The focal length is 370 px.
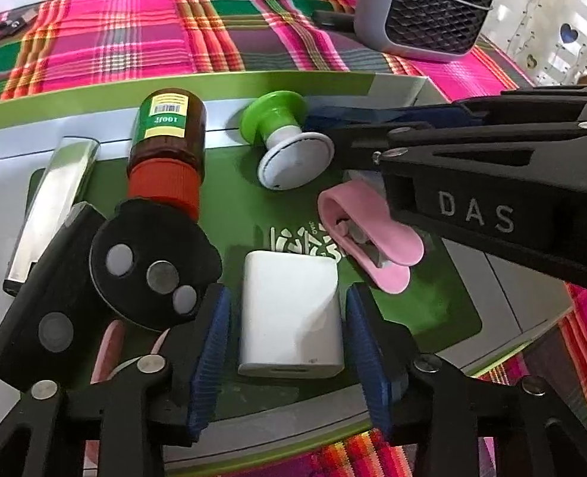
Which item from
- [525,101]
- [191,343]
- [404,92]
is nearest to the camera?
[191,343]

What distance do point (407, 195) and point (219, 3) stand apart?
0.883 ft

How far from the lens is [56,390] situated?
2.54 inches

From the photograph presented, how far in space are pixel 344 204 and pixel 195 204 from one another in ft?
0.181

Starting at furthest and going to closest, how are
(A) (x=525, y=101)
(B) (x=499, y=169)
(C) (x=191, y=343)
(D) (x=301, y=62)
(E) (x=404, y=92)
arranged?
(D) (x=301, y=62) → (E) (x=404, y=92) → (A) (x=525, y=101) → (C) (x=191, y=343) → (B) (x=499, y=169)

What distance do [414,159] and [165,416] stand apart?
0.257 feet

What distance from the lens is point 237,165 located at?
0.163m

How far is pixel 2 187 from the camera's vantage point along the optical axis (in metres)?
0.129

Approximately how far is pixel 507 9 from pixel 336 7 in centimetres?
46.3

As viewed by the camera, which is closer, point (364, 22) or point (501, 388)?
point (501, 388)

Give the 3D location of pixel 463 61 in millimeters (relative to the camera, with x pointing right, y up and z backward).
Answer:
(165, 164, -293)

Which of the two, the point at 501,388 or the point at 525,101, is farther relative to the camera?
the point at 525,101

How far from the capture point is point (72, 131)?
14.0cm

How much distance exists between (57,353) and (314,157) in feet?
0.395

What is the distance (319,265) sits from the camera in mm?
124

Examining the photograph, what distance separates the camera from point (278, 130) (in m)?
0.142

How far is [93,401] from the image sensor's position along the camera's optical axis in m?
0.069

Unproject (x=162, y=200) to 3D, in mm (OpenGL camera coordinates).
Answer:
(-44, 12, -116)

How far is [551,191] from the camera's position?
4.9 cm

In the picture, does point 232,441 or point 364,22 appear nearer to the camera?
point 232,441

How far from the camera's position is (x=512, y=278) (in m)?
0.155

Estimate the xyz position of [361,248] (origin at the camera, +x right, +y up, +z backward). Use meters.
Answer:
(0.027, -0.004, -0.145)

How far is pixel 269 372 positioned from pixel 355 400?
0.116 feet
